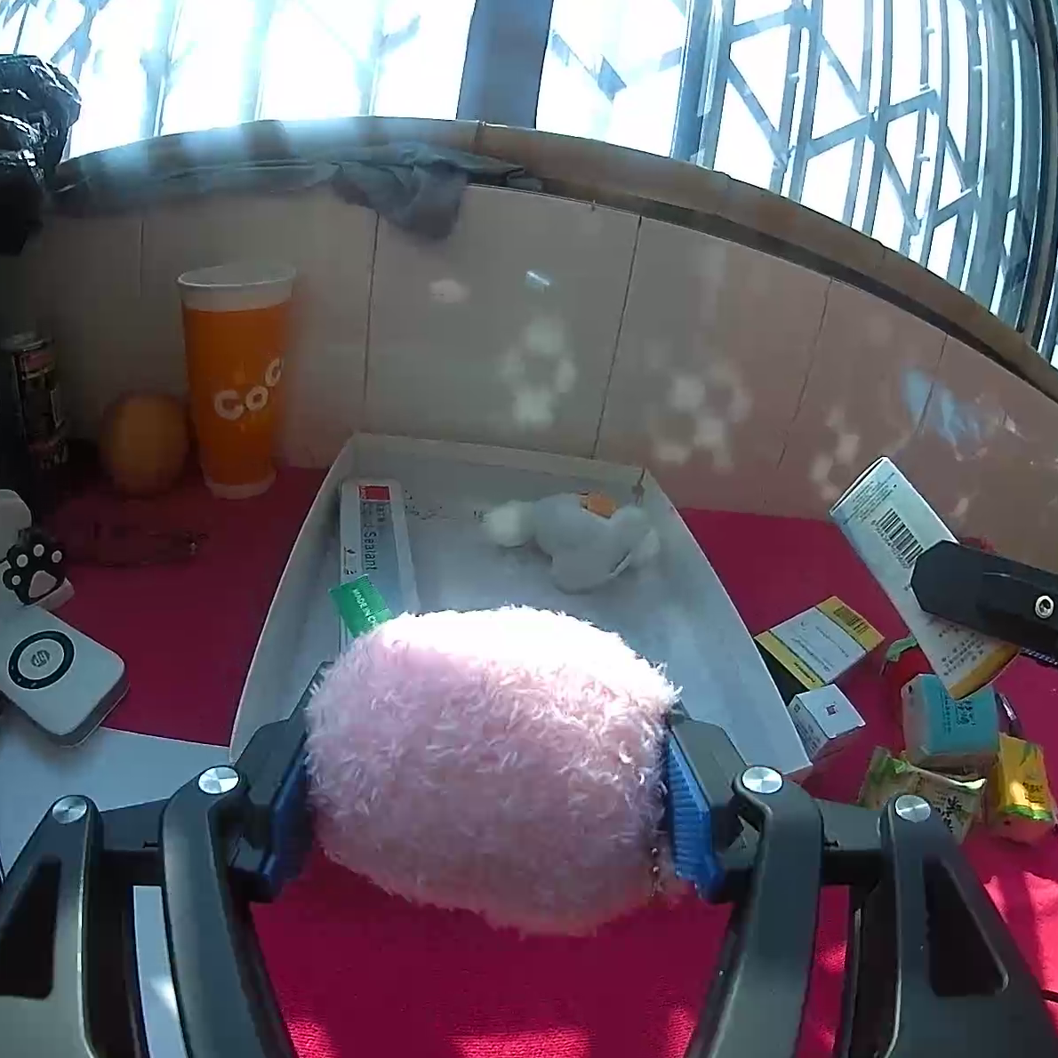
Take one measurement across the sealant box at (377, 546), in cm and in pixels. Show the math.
Physical size ≈ 4.1 cm
Endpoints: (340, 551), (407, 542)
Size in pixels = √((407 − 340)² + (551 − 542)²) = 68 px
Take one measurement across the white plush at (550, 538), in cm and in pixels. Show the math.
Physical size ≈ 12.9 cm
Endpoints: (481, 527), (655, 557)
Size in pixels = √((655 − 481)² + (557 − 527)²) = 177 px
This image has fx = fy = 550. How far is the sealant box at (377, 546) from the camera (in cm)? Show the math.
Depth = focal length × physical size ÷ size in pixels = 550 × 4.1 ÷ 68 = 33.2 cm
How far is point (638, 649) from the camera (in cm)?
32.1
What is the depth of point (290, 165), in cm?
32.4
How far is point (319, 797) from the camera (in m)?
0.080
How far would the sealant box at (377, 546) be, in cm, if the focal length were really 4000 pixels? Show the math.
Depth = focal length × physical size ÷ size in pixels = 4000 × 4.1 ÷ 68 = 241.2 cm
